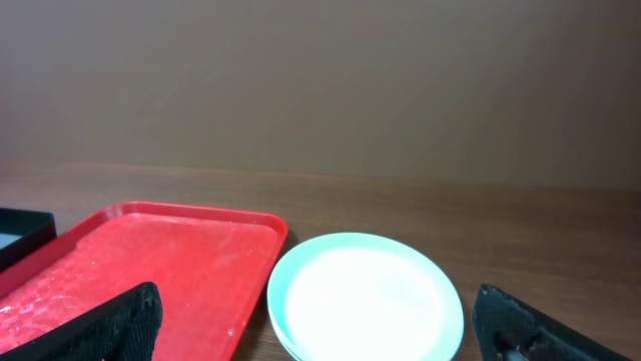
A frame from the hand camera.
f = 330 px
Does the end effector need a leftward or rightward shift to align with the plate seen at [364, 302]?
Right
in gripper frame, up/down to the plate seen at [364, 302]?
Down by 17.7 cm
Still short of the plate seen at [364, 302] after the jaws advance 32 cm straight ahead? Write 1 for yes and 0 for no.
0
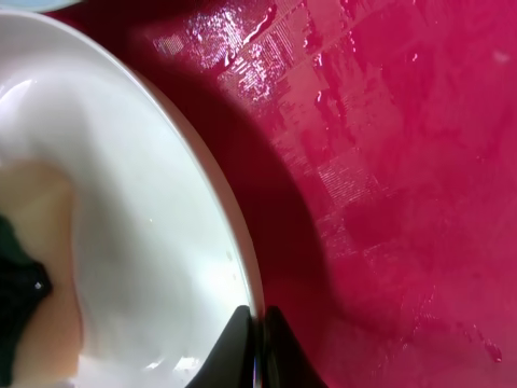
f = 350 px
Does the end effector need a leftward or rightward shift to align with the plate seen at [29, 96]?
Left
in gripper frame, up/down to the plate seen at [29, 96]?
Up by 5.0 cm
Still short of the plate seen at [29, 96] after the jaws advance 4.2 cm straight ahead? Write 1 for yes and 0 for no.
1
